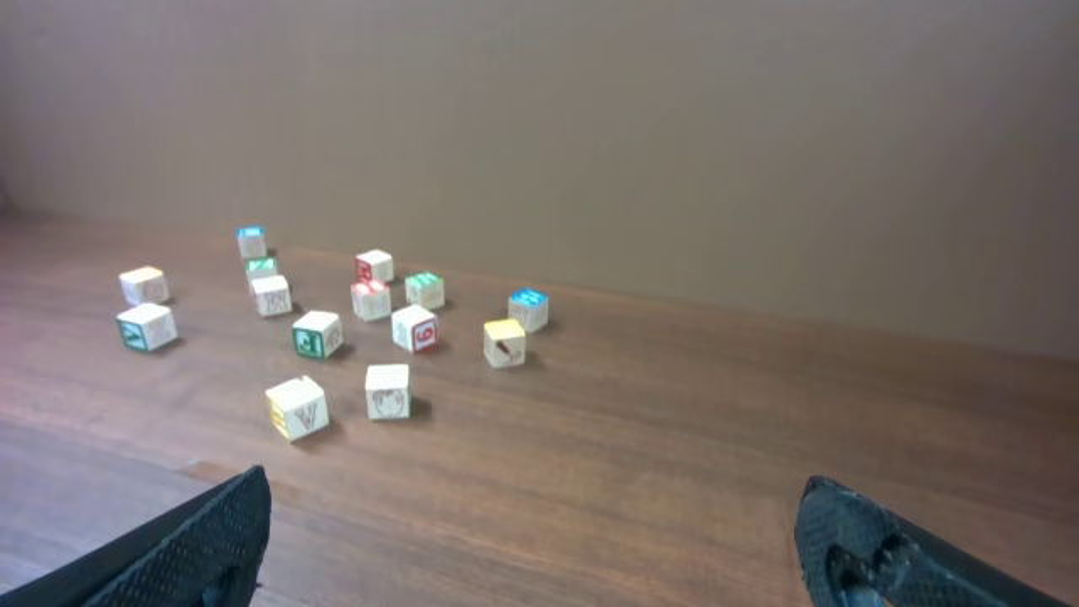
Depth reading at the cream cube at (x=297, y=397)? 15.0 in
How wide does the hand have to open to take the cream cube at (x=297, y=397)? 1.6 in
